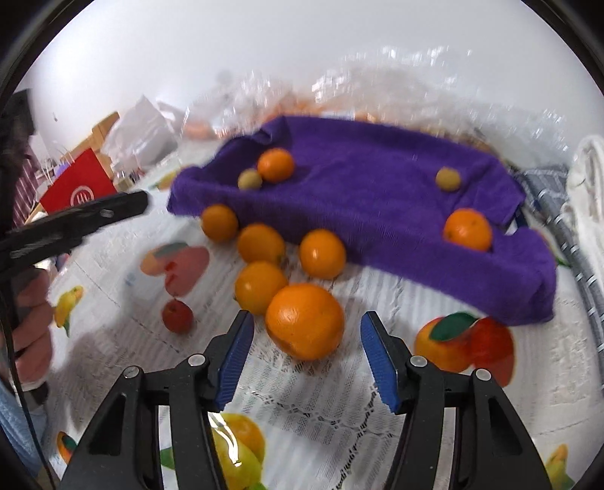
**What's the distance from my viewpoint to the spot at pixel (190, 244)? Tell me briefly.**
It's roughly 19.8 centimeters from the lens.

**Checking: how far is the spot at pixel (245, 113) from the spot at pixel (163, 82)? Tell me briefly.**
About 40.4 centimeters apart.

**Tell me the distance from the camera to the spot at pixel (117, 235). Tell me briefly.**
Roughly 22.5 centimeters.

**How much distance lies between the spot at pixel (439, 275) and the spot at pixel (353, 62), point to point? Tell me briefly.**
Approximately 36.6 centimeters.

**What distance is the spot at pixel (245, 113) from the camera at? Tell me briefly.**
31.8 centimeters or so.

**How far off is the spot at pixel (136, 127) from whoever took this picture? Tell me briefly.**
It's roughly 36.8 centimeters from the lens.

